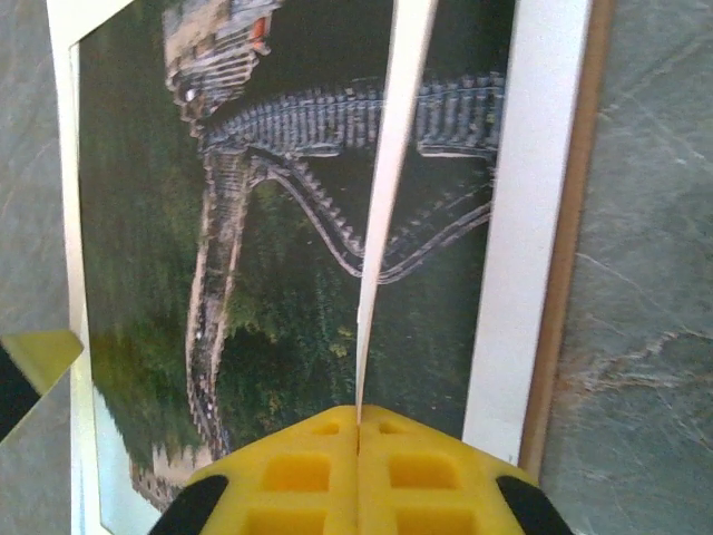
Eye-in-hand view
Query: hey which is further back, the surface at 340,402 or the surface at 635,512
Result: the surface at 340,402
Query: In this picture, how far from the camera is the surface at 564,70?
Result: approx. 10.2 centimeters
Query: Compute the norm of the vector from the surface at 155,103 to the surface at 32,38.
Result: approx. 18.2 centimeters
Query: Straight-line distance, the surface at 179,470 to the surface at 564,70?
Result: approx. 23.5 centimeters
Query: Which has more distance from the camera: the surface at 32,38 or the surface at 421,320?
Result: the surface at 32,38
